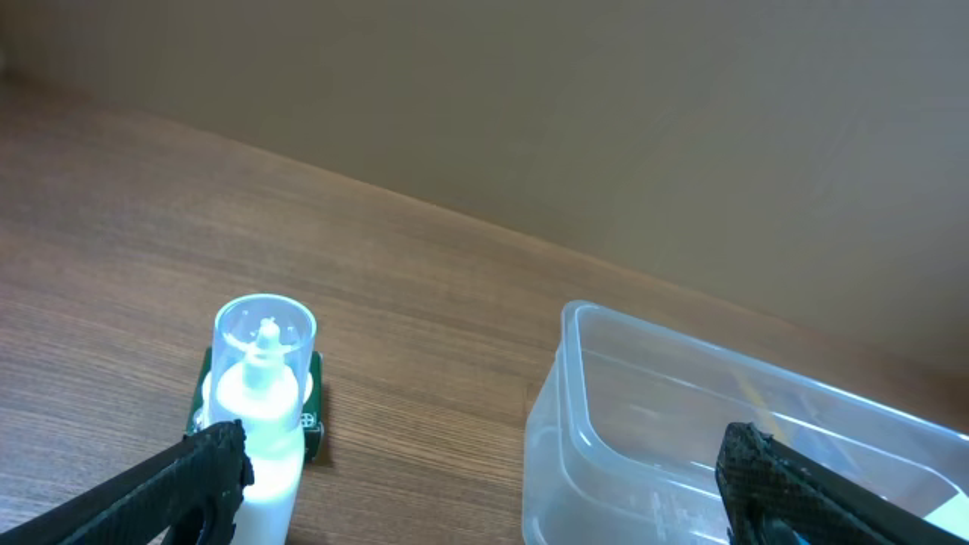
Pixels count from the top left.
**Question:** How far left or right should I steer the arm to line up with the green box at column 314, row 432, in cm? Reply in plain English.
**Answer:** The lateral move that lines the hand up with the green box is 9.0 centimetres to the left.

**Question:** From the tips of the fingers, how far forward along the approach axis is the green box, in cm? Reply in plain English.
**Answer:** In the gripper's forward direction, the gap from the tips to the green box measures 12.5 centimetres.

